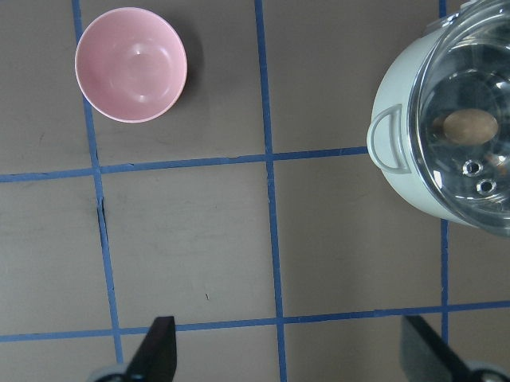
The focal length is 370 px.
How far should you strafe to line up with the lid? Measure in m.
0.239 to the right
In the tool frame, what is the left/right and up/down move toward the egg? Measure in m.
0.236 to the right / 0.105 up
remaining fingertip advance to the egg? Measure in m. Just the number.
0.285
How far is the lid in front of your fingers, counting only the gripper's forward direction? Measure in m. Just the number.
0.313
